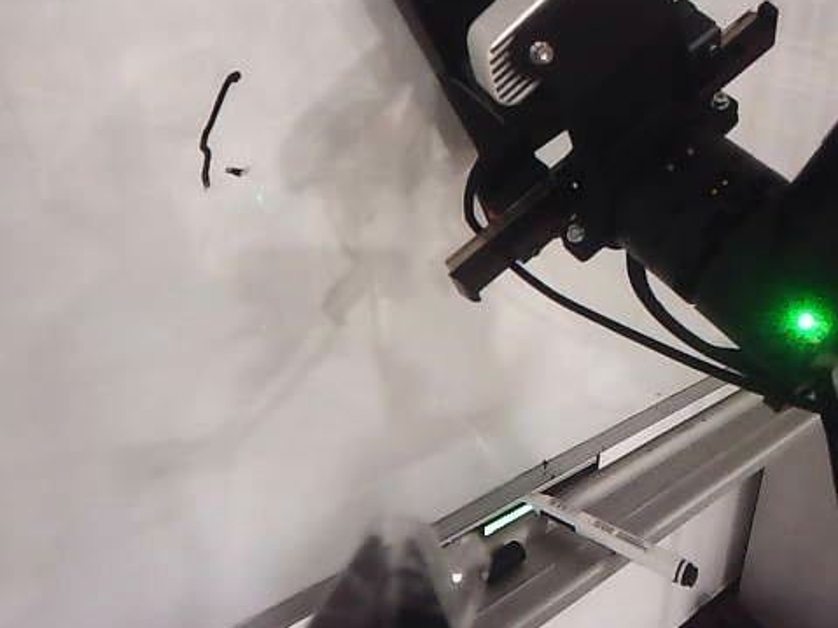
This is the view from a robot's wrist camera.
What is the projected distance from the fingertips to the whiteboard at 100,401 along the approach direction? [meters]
0.192 m.

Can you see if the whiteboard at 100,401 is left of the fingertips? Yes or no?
Yes.

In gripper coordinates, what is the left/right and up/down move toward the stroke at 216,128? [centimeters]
Left: 9.3 cm, down: 3.6 cm.

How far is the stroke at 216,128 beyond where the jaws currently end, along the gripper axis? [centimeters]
24.0 cm.

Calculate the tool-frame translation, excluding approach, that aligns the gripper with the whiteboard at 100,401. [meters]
Left: 0.143 m, down: 0.139 m.

